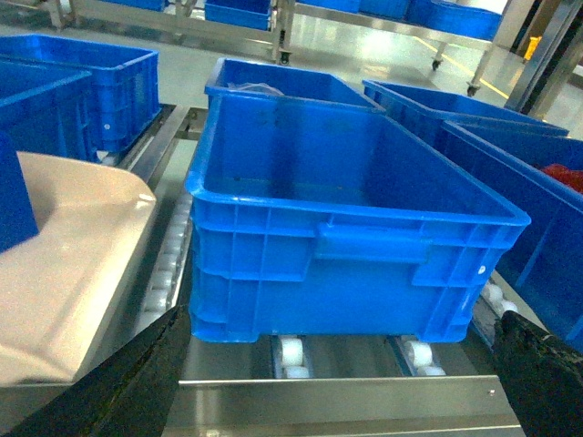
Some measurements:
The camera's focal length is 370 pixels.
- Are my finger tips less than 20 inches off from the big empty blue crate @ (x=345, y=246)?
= Yes.
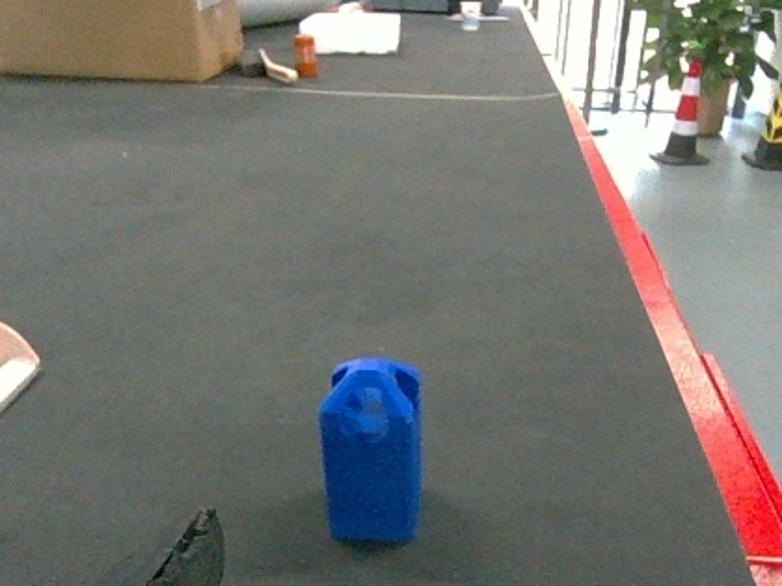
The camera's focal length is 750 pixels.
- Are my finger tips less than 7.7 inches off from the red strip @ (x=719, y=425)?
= No.
